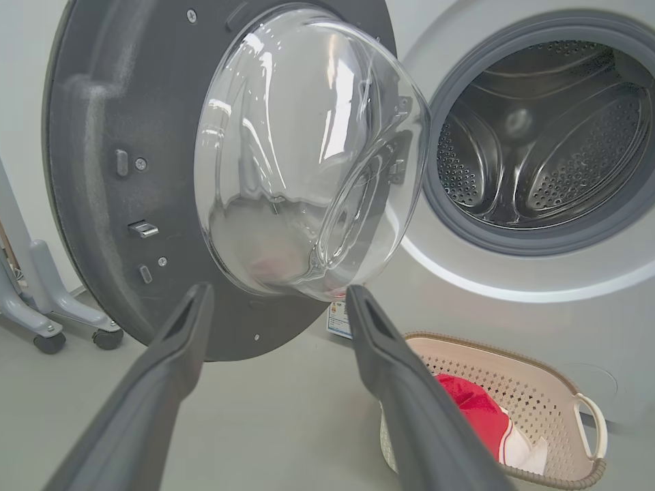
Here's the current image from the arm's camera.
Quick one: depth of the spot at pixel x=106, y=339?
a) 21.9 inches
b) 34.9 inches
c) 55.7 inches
a)
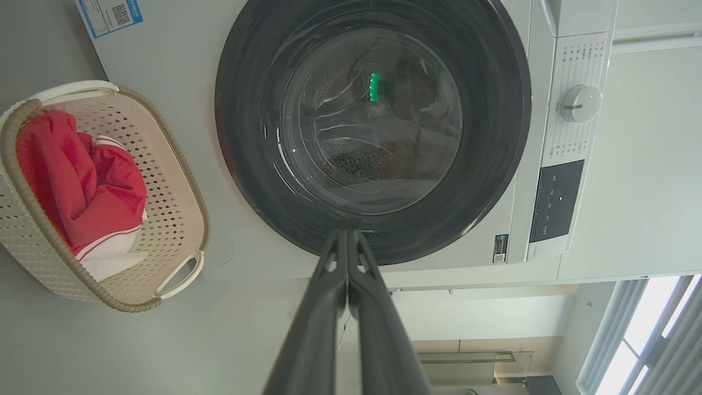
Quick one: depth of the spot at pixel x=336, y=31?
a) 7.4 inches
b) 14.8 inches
b)
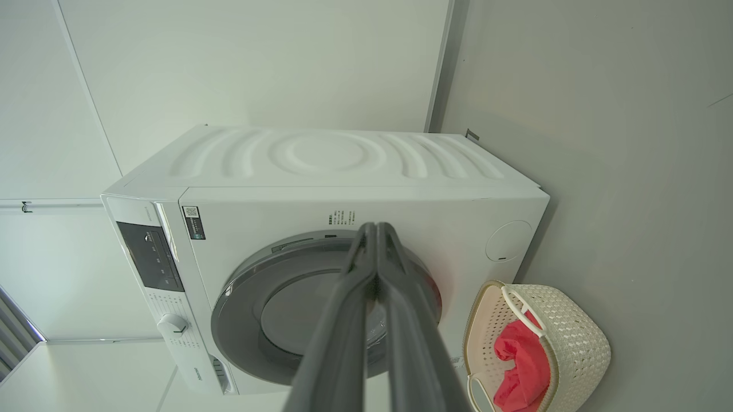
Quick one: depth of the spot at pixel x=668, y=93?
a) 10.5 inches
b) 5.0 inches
a)
